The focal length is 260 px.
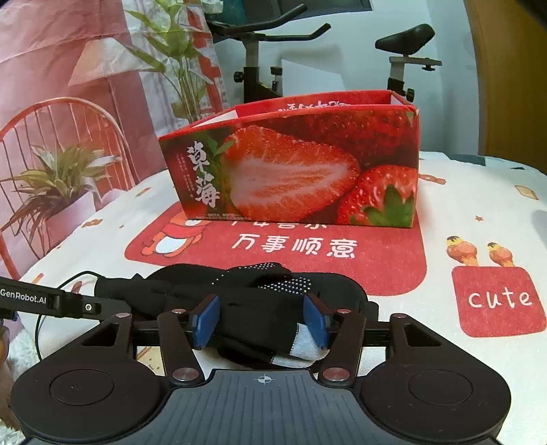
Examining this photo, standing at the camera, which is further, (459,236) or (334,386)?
(459,236)

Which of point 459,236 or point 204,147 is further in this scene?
point 204,147

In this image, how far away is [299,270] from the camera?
0.231 m

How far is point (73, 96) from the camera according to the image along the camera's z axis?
0.392 metres

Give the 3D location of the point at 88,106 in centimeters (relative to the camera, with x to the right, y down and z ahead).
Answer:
(-41.1, -31.2, 43.7)

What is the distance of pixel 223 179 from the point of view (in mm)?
295

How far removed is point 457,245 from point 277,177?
202mm

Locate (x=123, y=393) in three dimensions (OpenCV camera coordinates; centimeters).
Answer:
(-3.3, 3.7, 4.6)

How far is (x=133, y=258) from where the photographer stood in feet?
1.017

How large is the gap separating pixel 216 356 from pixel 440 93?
50.91 inches

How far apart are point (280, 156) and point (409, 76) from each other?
1.086 m

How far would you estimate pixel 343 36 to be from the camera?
2.790 ft

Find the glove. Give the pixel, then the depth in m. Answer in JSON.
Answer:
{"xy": [253, 301], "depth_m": 0.147}

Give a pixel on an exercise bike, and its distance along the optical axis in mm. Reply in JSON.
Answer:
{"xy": [252, 56], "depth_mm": 845}

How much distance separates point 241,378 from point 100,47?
0.742 m

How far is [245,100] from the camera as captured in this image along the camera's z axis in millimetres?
978

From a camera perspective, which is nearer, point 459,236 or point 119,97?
point 459,236

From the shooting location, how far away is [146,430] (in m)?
0.037

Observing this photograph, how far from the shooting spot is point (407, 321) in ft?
0.271
